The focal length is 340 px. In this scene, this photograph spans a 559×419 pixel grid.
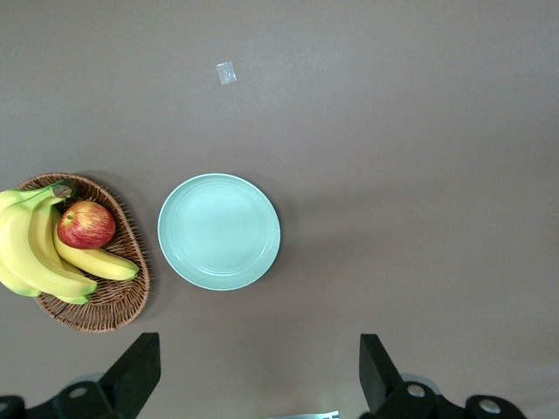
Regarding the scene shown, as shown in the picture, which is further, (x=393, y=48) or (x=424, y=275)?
(x=424, y=275)

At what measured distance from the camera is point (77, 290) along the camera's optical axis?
513 millimetres

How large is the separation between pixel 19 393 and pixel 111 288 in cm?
31.1

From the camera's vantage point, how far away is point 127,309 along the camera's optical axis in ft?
1.93

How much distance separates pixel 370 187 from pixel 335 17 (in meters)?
0.26

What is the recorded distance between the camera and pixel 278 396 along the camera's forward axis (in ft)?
2.14

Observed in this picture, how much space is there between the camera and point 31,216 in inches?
18.65

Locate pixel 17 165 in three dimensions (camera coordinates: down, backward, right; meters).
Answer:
(-0.078, -0.547, -0.432)

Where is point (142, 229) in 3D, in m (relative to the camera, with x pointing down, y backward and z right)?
(0.027, -0.572, -0.236)

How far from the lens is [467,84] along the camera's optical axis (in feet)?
1.67

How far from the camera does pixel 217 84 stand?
514 mm

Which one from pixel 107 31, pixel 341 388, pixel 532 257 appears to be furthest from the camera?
pixel 341 388

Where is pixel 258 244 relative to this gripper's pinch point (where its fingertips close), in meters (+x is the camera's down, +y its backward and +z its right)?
(-0.010, -0.402, -0.030)

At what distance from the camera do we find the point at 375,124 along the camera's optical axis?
1.727 feet

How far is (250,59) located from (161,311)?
454mm

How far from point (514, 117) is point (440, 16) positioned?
0.19 metres

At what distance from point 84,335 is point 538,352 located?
84.3 centimetres

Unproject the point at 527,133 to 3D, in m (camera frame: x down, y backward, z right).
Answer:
(-0.126, -0.527, 0.386)

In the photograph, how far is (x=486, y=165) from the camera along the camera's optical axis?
0.54 m

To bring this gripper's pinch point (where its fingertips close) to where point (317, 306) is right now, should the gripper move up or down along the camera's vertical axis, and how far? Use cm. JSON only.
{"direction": "down", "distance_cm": 10.5}

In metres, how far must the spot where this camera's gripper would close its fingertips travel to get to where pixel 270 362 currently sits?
0.52

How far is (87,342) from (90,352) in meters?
0.02

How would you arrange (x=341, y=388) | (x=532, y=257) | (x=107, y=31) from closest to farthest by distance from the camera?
(x=107, y=31)
(x=532, y=257)
(x=341, y=388)

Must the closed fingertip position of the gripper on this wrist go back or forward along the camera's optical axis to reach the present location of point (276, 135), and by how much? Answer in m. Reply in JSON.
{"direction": "forward", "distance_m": 0.368}

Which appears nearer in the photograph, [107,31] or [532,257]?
[107,31]

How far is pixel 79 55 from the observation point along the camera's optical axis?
505 millimetres

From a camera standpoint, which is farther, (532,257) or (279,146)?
(532,257)
